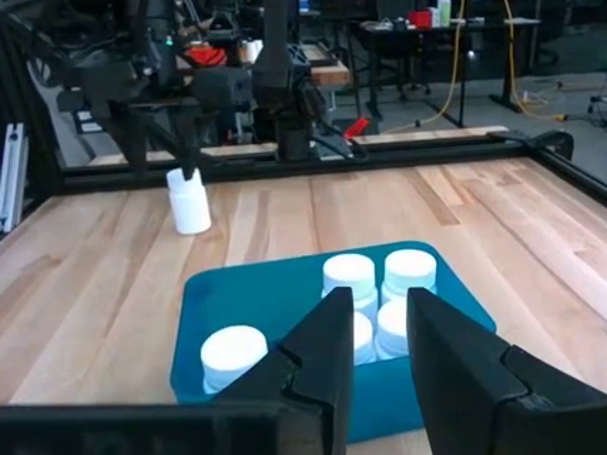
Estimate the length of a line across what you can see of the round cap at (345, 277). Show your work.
Physical size: about 3.4 cm
Edges: (324, 277), (374, 277)
Size in pixels = 374 - 324 = 50 px
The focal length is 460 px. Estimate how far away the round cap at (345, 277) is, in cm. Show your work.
Depth = focal length * physical size / size in pixels = 460 * 3.4 / 50 = 31.3 cm
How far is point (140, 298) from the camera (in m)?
0.431
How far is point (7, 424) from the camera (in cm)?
3.3
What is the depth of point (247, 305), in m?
0.342
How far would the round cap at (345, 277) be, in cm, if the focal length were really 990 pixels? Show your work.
Depth = focal length * physical size / size in pixels = 990 * 3.4 / 50 = 67.3 cm
